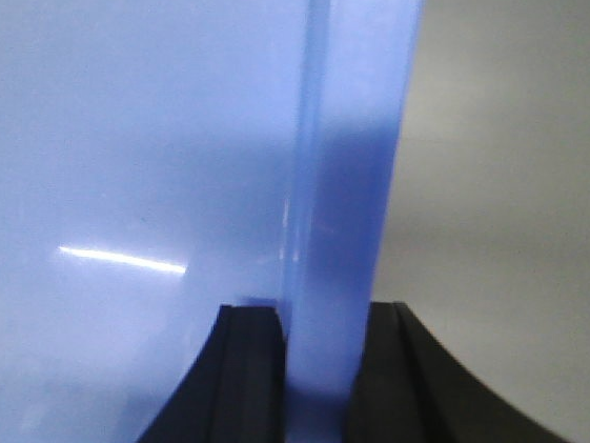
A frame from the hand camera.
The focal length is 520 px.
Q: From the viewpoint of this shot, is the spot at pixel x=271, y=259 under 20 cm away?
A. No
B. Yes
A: B. Yes
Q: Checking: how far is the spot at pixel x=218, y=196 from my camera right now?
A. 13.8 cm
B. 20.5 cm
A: A. 13.8 cm
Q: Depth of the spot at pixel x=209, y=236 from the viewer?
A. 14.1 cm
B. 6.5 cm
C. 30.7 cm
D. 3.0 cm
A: A. 14.1 cm
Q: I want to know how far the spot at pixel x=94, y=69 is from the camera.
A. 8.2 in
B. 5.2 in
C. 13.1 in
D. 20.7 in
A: B. 5.2 in
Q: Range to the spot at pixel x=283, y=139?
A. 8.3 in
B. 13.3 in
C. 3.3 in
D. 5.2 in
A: D. 5.2 in
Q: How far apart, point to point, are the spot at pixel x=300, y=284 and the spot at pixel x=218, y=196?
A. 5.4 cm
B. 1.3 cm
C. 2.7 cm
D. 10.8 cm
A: A. 5.4 cm
